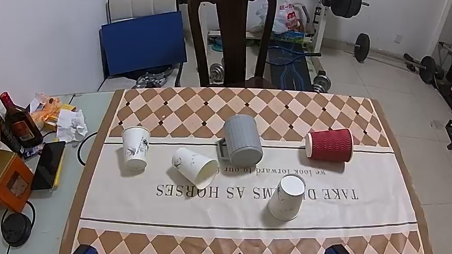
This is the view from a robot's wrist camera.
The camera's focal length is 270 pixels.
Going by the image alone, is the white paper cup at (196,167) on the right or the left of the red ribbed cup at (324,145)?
left

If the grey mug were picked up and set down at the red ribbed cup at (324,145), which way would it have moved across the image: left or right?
right

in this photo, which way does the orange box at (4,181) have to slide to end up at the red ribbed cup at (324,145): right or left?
right

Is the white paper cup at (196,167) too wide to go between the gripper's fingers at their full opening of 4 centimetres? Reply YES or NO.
YES

